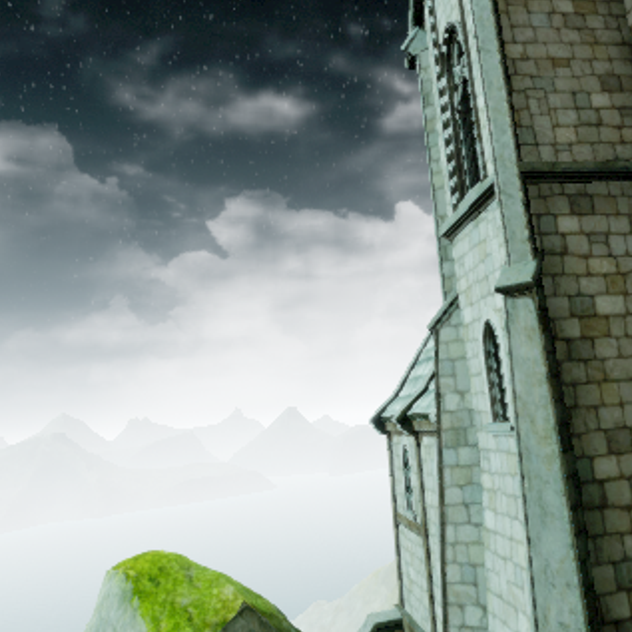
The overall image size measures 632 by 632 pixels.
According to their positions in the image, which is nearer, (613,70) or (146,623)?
(146,623)

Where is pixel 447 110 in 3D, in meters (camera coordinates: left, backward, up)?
(-3.01, -13.69, 4.68)

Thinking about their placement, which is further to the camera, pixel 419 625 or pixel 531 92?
pixel 419 625

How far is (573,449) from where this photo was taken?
9.82 m

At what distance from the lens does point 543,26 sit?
11.0 meters

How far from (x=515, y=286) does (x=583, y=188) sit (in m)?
2.46

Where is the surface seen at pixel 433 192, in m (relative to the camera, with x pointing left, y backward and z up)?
(-2.81, -14.52, 2.93)

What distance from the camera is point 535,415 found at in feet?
31.5

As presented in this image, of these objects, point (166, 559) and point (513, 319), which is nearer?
point (166, 559)

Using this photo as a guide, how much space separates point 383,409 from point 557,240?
13078mm

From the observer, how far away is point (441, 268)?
14.3 metres

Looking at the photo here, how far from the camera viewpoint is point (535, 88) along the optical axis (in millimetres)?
10790

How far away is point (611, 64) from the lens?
11031mm

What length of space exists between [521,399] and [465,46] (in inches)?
278

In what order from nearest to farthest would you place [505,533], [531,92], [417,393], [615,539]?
[615,539], [531,92], [505,533], [417,393]

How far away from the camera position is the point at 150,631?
6770 mm

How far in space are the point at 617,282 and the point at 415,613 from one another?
1364 centimetres

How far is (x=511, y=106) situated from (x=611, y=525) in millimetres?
6920

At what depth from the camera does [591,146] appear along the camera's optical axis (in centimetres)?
1068

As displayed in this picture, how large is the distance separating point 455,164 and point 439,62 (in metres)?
2.63

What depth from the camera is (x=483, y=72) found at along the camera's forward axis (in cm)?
1091

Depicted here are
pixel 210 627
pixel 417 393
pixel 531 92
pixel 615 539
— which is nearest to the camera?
pixel 210 627

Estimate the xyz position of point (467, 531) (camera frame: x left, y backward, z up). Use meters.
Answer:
(-3.14, -13.44, -4.15)
